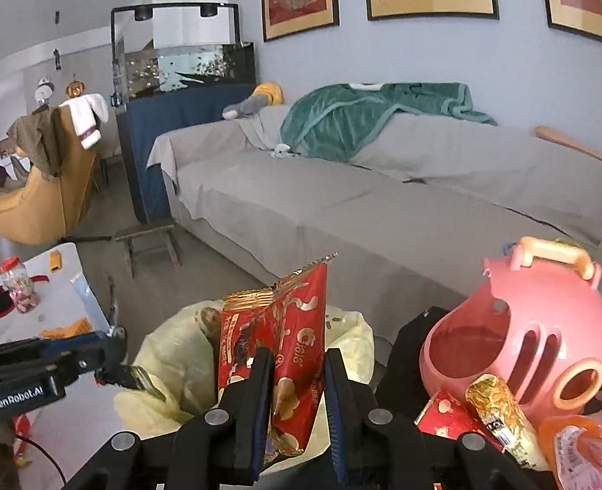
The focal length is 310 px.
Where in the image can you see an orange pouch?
(588, 464)

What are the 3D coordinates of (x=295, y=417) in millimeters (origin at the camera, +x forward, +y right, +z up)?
(98, -2, -61)

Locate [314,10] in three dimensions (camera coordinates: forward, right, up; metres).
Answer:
(1.510, 0.085, 1.447)

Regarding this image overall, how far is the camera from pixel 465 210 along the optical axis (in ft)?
3.005

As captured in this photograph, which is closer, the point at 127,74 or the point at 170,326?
the point at 170,326

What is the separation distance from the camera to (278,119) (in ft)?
5.772

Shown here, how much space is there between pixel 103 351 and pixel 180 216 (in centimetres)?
172.4

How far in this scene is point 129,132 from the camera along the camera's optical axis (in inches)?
64.05

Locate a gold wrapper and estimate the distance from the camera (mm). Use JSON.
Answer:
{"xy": [502, 414], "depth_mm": 171}

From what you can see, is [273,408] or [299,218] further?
[299,218]

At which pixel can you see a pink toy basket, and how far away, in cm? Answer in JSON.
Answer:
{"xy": [517, 333], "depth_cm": 19.4}

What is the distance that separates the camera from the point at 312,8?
1513mm

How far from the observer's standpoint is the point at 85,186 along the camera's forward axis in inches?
61.80

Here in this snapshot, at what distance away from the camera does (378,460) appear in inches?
2.43

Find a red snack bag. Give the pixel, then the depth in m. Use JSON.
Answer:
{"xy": [285, 328], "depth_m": 0.114}

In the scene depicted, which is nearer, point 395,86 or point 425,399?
point 425,399

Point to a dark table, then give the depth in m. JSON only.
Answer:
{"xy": [406, 338], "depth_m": 0.382}

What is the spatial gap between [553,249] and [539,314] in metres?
0.072

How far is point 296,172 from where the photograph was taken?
4.288 ft

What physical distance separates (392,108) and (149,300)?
1.358 m

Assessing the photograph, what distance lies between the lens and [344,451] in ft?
0.212

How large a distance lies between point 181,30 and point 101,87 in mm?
2293
